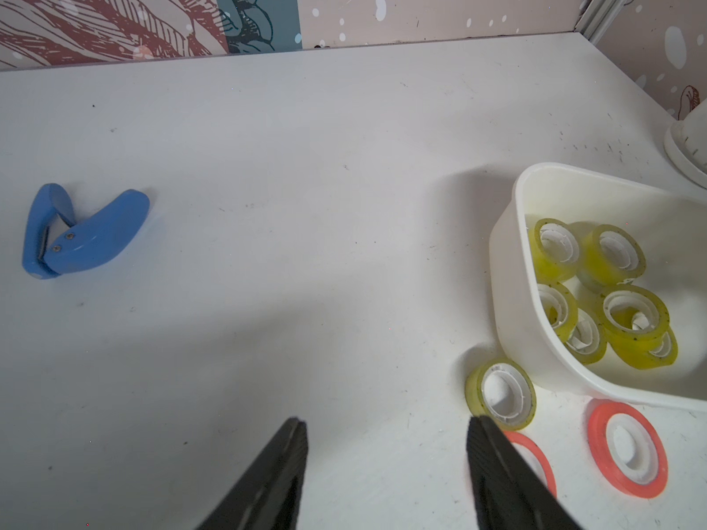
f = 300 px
the red roll at (544, 463) or the blue cutter at (80, 230) nearest fingertips:
The red roll
forward distance from fingertips along the tool axis to the storage box at (513, 293):
11 centimetres
lateral gap from the gripper to the storage box at (513, 293):
8 centimetres right
